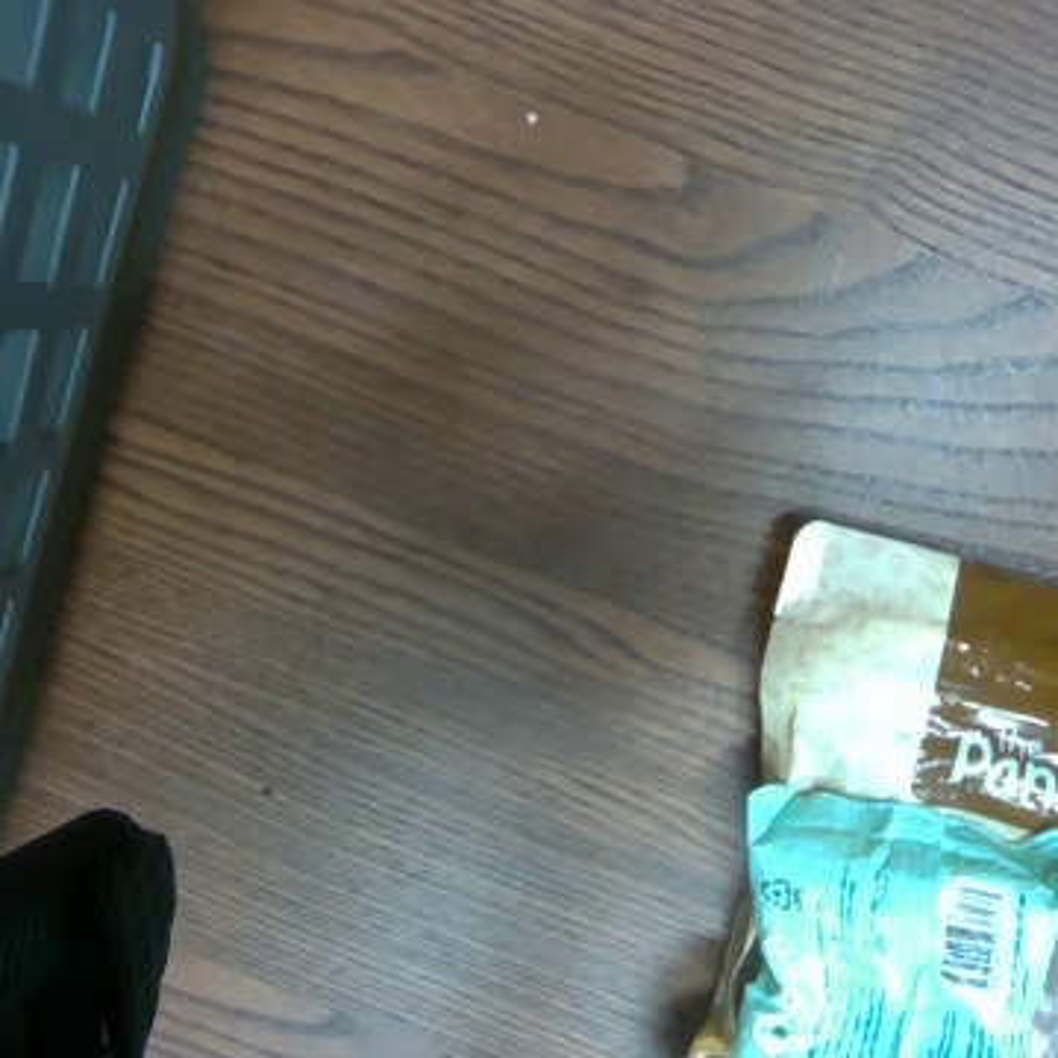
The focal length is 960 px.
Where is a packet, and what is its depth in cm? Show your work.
Pixel: (909, 906)
Edges: (760, 921), (1053, 935)
Size in pixels = √((1053 - 760)² + (935 - 921)²) = 293 px
Physical size ≈ 7.2 cm
Distance = focal length · physical size / size in pixels = 960 · 7.2 / 293 = 23.6 cm
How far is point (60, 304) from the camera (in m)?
0.22
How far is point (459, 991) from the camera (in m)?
0.30
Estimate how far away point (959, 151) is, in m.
0.25
